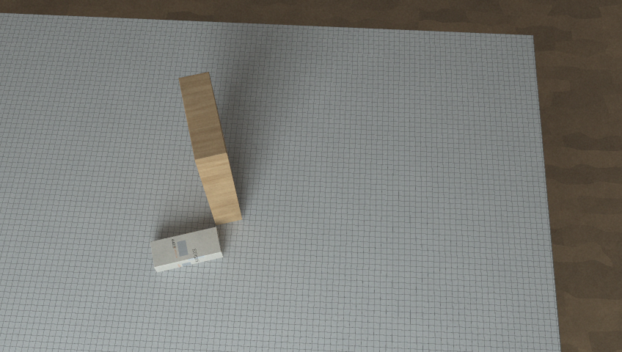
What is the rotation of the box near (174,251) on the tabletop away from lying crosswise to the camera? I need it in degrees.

14°.

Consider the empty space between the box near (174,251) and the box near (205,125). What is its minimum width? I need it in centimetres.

1.1 centimeters.

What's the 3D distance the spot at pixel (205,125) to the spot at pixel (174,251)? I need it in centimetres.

24.8 centimeters.

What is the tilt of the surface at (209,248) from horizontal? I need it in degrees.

0°.

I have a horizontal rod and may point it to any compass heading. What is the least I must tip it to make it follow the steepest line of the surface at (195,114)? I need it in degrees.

0°.

